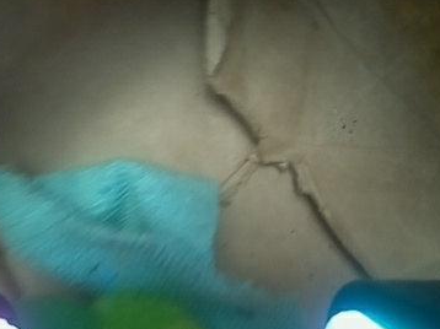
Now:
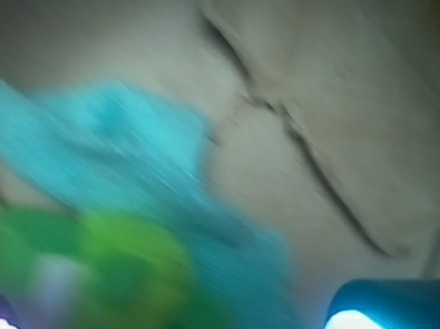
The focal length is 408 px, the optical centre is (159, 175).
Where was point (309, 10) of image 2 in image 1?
[311, 68]
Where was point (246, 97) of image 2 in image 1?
[253, 159]
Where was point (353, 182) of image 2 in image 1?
[364, 236]
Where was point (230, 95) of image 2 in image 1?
[238, 157]
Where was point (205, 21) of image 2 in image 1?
[210, 89]
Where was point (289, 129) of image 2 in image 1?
[298, 188]
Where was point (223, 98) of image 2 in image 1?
[231, 161]
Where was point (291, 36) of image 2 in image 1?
[295, 95]
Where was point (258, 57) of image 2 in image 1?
[264, 119]
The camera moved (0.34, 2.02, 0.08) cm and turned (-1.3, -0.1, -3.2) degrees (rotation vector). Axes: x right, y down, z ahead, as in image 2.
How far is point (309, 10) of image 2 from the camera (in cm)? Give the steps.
In image 1: (311, 68)
Lens distortion: small
Corrected for the turn = (311, 68) rotated by (1.3, 0.1, 3.2) degrees = (319, 67)
Parallax in y = 67 - 10 = 57 px
Pixels from centre = 67 - 175 = -108 px
Depth = (focal length * move down - pixels from centre * move ahead) / parallax = (408 * 2.02 - (-108) * 0.08) / 57 = (824.16 - (-8.64)) / 57 = 832.8 / 57 = 14.6 cm
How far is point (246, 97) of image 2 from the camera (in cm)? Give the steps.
In image 1: (253, 159)
Lens distortion: small
Corrected for the turn = (253, 159) rotated by (1.3, 0.1, 3.2) degrees = (255, 155)
Parallax in y = 155 - 97 = 58 px
Pixels from centre = 155 - 175 = -20 px
Depth = (focal length * move down - pixels from centre * move ahead) / parallax = (408 * 2.02 - (-20) * 0.08) / 58 = (824.16 - (-1.6)) / 58 = 825.76 / 58 = 14.2 cm
